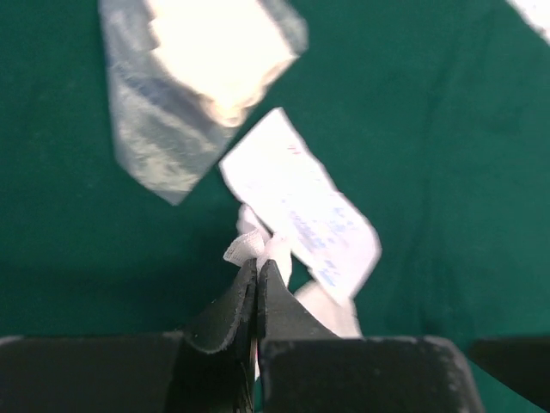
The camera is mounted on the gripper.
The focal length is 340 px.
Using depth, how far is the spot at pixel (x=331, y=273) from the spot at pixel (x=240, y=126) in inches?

3.9

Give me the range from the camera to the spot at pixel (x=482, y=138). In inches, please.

11.2

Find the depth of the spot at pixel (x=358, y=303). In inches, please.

8.4

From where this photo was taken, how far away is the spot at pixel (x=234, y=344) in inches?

2.6

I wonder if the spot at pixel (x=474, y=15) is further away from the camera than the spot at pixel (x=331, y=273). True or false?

true

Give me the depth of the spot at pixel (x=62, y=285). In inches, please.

5.4

